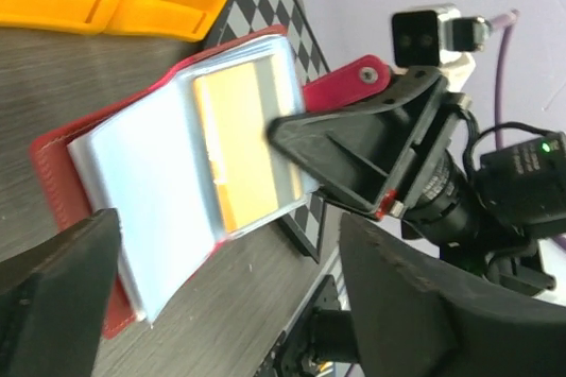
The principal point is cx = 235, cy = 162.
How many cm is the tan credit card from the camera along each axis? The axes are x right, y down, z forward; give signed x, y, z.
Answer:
(0.4, -3.5, 23.6)
